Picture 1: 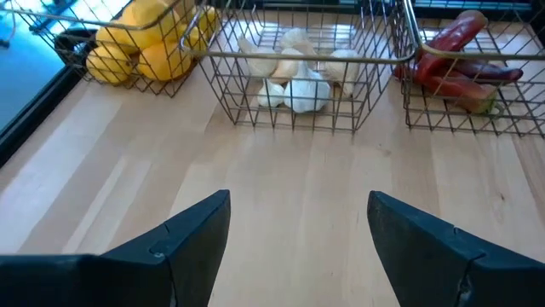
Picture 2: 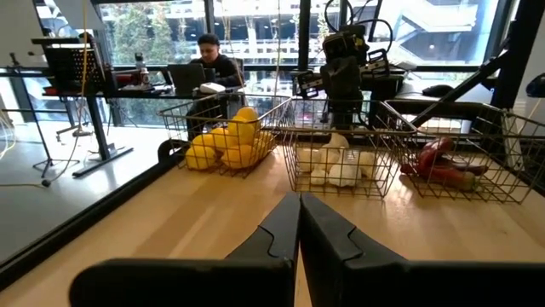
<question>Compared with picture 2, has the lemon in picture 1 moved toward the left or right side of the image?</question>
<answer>left</answer>
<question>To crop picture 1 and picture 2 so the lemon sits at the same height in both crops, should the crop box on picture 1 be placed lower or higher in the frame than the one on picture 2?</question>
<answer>higher</answer>
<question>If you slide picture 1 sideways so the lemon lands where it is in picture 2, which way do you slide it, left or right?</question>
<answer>right</answer>
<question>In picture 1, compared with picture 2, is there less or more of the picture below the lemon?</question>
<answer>more</answer>
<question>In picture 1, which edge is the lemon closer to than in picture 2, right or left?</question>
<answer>left</answer>
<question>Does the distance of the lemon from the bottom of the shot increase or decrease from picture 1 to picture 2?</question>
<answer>decrease</answer>
